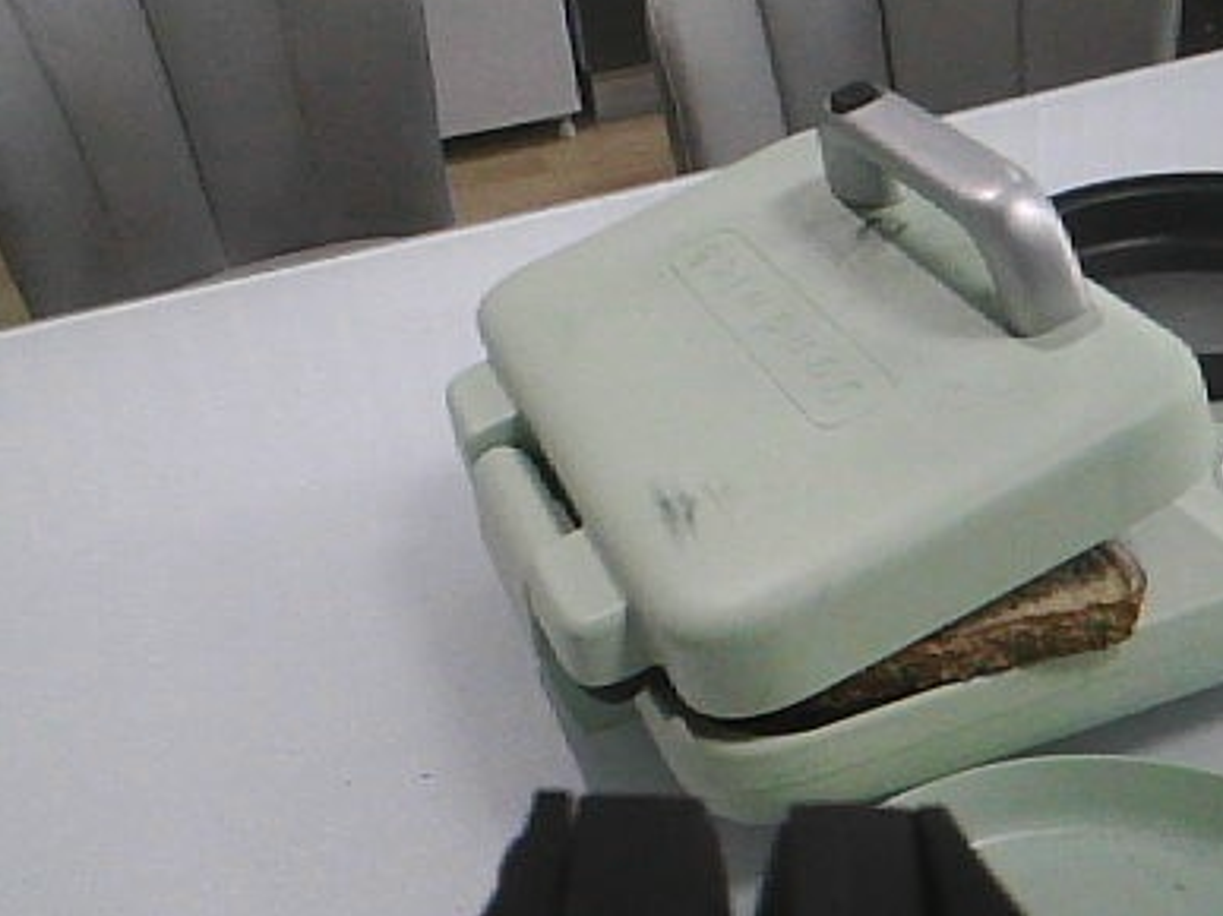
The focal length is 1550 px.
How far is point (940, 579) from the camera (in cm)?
39.9
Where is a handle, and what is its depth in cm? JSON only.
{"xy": [876, 140], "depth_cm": 47.8}
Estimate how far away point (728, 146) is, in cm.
133.7
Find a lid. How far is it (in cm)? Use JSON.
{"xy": [766, 434], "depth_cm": 44.0}
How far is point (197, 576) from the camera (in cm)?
61.4
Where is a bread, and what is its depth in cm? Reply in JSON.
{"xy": [1082, 608], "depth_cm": 41.4}
